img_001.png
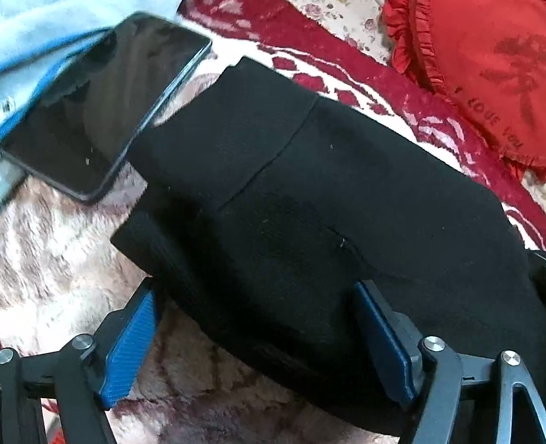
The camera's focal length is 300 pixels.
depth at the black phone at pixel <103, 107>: 14.1 cm
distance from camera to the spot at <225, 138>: 12.8 cm
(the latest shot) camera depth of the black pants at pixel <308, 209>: 12.0 cm
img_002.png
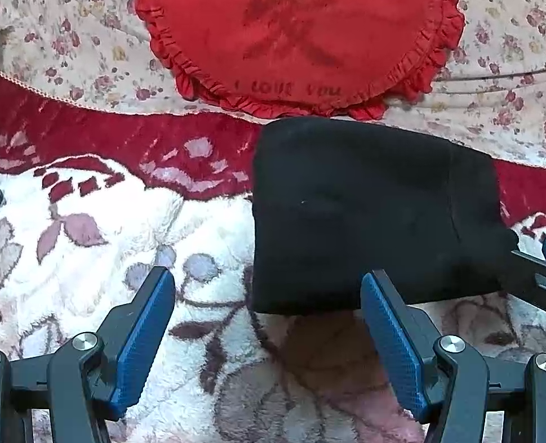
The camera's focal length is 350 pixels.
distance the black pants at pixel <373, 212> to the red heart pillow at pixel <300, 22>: 25.3 cm
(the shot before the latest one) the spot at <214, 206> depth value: 11.4 cm
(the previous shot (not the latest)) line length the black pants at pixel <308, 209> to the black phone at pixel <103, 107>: 12.9 cm
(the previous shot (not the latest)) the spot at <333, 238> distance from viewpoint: 11.8 cm
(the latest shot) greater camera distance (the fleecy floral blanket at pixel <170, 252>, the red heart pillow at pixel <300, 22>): The red heart pillow
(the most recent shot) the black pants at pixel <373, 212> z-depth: 23.5 cm
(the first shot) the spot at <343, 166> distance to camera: 13.2 cm
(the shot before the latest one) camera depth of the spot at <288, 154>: 12.8 cm
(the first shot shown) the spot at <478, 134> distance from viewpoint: 33.2 cm
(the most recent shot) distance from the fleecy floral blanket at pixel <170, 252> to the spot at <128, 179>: 9.9 cm
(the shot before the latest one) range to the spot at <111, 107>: 14.3 cm
